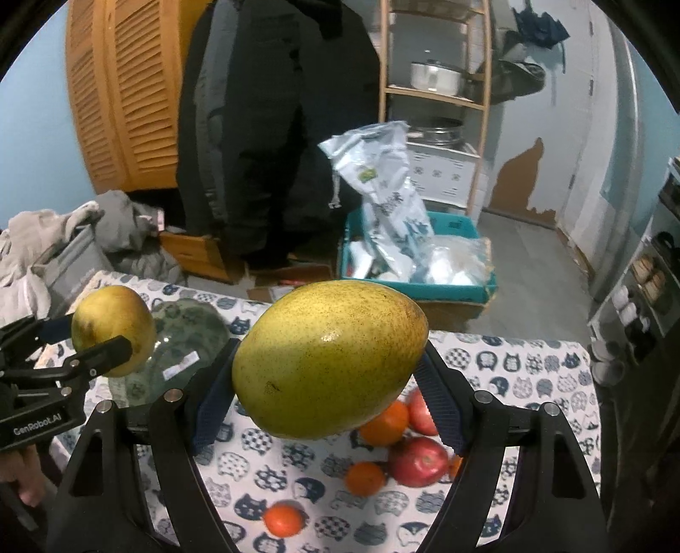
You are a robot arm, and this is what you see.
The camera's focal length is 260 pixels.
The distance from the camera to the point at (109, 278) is 0.491 meters.
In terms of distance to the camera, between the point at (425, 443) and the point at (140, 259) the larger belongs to the point at (140, 259).
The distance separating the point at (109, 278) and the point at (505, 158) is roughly 1.873 meters.
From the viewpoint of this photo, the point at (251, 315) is 0.427 meters away.
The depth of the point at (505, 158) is 1.178 meters.
